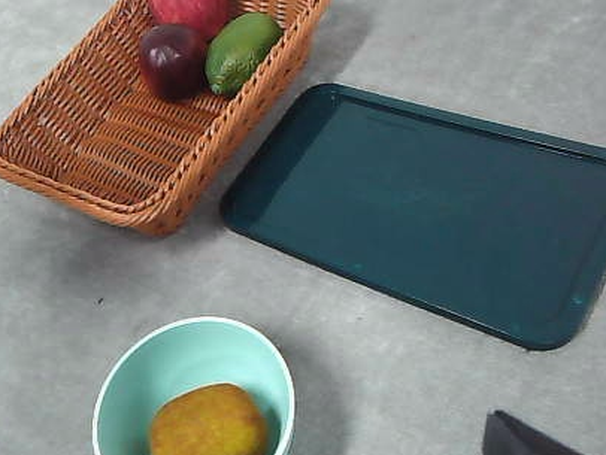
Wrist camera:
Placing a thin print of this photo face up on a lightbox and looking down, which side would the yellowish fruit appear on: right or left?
left
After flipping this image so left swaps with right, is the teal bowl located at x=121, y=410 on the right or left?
right
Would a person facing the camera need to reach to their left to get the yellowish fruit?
no
